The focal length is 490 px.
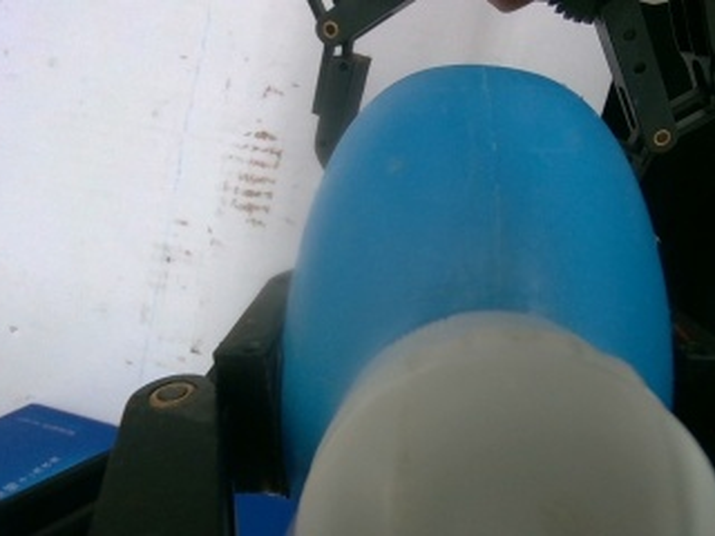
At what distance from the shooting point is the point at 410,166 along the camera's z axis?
0.271 feet

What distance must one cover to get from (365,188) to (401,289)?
20 mm

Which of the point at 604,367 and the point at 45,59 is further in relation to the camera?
the point at 45,59

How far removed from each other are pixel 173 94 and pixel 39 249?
0.17 metres

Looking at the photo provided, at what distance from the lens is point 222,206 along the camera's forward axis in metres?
0.39

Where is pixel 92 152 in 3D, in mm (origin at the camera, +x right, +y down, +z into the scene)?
(-206, -90, 399)

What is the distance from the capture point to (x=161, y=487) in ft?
0.21

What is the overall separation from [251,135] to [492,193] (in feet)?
1.08

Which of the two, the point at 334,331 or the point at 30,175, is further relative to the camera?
the point at 30,175

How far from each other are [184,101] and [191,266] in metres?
0.13

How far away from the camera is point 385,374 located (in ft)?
0.21

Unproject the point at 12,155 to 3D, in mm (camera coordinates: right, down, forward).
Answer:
(-272, -90, 410)

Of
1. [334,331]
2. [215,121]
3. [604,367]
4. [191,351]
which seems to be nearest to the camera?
[604,367]

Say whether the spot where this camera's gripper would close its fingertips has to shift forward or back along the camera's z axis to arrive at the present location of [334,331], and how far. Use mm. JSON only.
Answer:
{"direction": "back", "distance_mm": 31}

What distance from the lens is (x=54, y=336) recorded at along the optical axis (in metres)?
0.42

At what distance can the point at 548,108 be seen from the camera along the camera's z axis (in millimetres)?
85

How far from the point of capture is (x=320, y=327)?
3.26 inches

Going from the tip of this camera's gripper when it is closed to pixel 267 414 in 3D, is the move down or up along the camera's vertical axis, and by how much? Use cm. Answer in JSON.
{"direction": "down", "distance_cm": 1.8}

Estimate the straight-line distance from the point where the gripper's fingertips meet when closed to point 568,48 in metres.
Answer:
0.31

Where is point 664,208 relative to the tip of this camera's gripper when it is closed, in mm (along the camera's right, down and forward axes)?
(272, -64, 322)

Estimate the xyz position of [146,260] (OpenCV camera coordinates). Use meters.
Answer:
(-0.167, -0.006, 0.404)

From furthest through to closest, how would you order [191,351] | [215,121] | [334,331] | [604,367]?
[191,351]
[215,121]
[334,331]
[604,367]

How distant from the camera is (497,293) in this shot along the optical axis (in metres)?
0.07

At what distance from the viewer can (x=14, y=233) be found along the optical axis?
418 millimetres

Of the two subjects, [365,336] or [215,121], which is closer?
[365,336]

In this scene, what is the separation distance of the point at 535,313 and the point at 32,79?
45.7 cm

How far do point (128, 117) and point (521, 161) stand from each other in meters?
0.39
